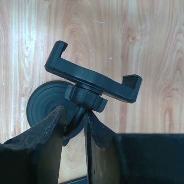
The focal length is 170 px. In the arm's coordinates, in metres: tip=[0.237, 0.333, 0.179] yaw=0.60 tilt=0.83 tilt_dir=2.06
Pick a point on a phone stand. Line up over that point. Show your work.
Phone stand: at (92, 82)
Going straight down, the gripper lands at: (73, 110)
Offset right in the image ≈ 0.011 m
Offset up in the image ≈ 0.026 m
Image right, in the arm's axes = (cos(yaw), sin(yaw)) = (cos(0.60), sin(0.60)) = (0.825, 0.565)
Image up, in the arm's axes = (-sin(yaw), cos(yaw)) = (-0.565, 0.825)
Move = offset right × image right + offset up × image up = 0.011 × (0.825, 0.565) + 0.026 × (-0.565, 0.825) = (-0.006, 0.028) m
Target = tip + move = (0.237, 0.333) + (-0.006, 0.028) = (0.231, 0.361) m
Length of the move = √((-0.006)² + 0.028²) = 0.029 m
Lined up before moving (within 0.02 m)? 0.029 ≥ 0.02, so no
